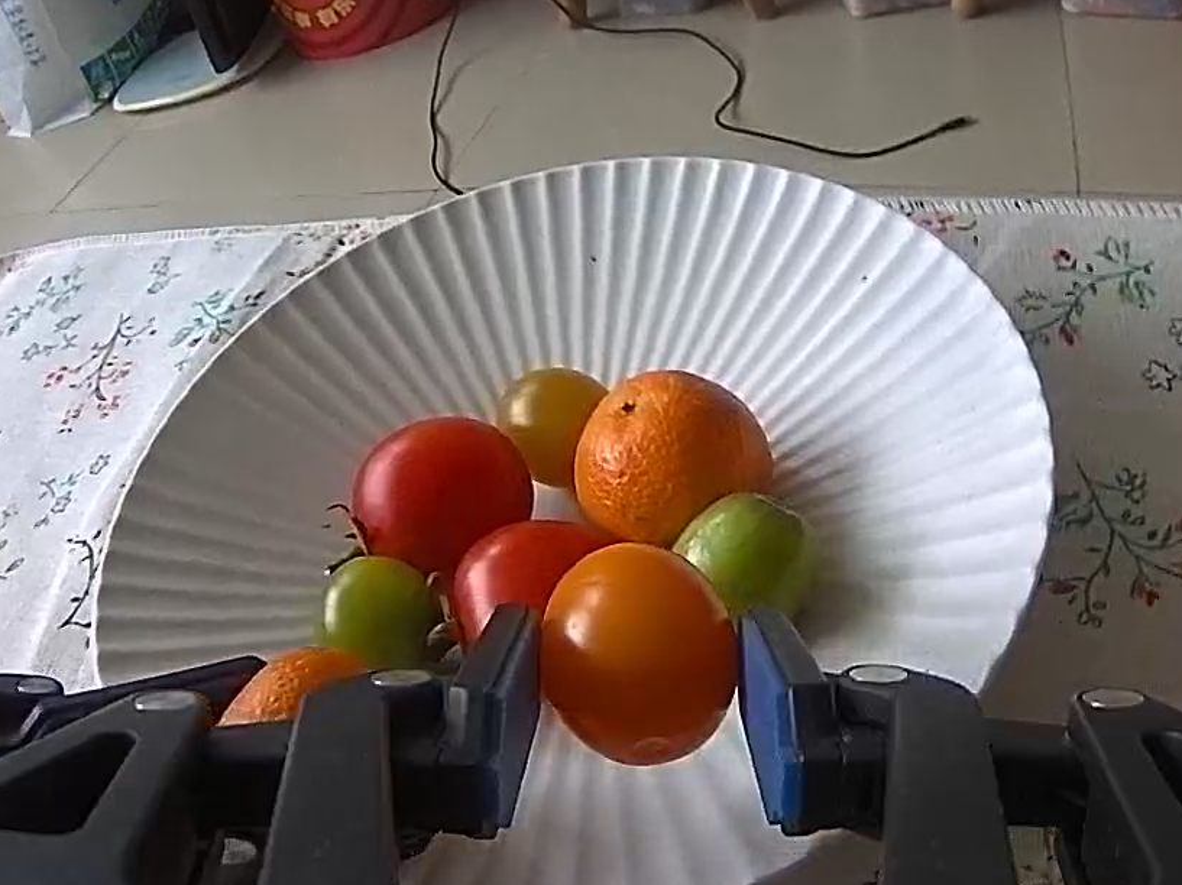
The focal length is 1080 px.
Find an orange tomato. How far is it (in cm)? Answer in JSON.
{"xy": [641, 665], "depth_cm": 13.1}
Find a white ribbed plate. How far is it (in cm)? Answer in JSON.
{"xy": [881, 366], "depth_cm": 23.2}
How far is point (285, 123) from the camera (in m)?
1.197
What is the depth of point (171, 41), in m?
1.449
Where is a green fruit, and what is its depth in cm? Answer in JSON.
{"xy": [754, 548], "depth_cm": 18.7}
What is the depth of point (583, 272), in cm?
28.1
